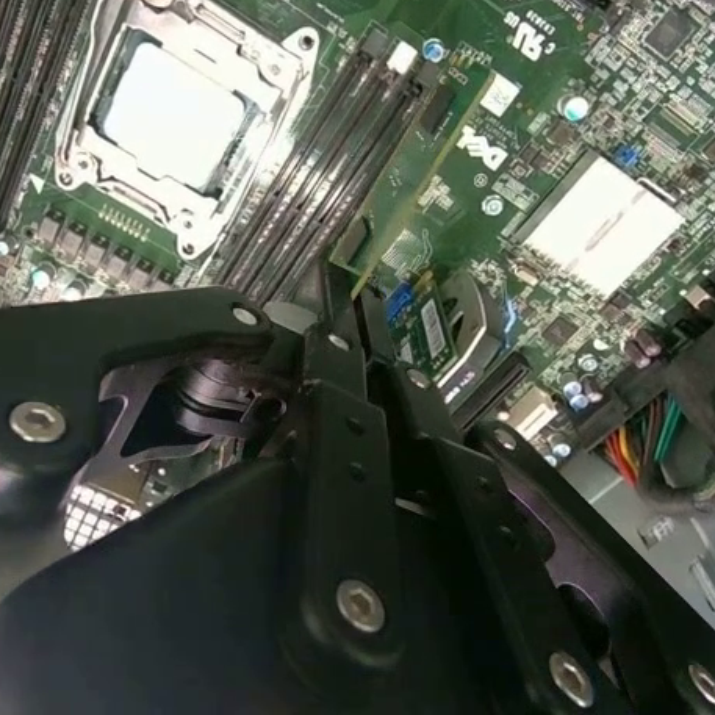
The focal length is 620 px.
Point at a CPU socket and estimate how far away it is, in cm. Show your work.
Pixel: (185, 100)
Endpoints: (76, 76), (282, 157)
Span in pixels = sqrt((282 - 76)^2 + (157 - 76)^2) = 221 px
True span ≈ 8.1 cm
Depth = focal length * true span / span in pixels = 620 * 8.1 / 221 = 22.7 cm
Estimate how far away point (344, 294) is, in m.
0.148
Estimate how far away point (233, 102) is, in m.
0.223
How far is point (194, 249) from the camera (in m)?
0.261
